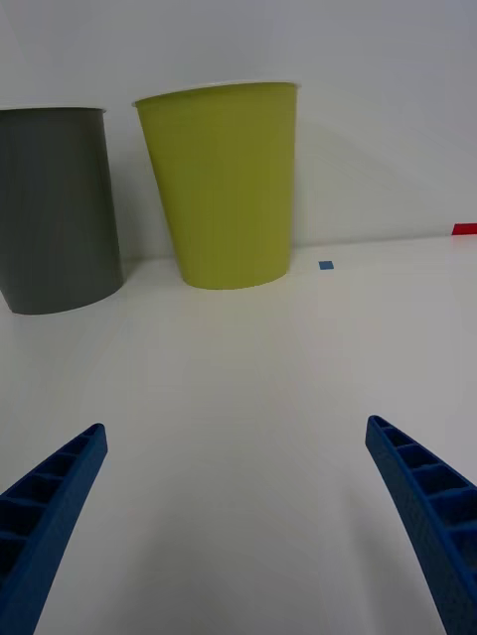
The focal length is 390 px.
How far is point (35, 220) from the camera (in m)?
0.439
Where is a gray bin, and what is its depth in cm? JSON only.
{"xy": [54, 214], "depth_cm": 44.6}
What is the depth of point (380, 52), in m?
0.519
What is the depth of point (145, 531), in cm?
19.8
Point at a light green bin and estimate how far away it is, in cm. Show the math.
Position in the image: (224, 188)
Edge pixels: (214, 87), (247, 287)
Size in pixels = √((247 − 214)² + (287 − 87)²) = 203 px
True size ≈ 22.8 cm
Depth = focal length × true size ÷ size in pixels = 390 × 22.8 ÷ 203 = 43.8 cm
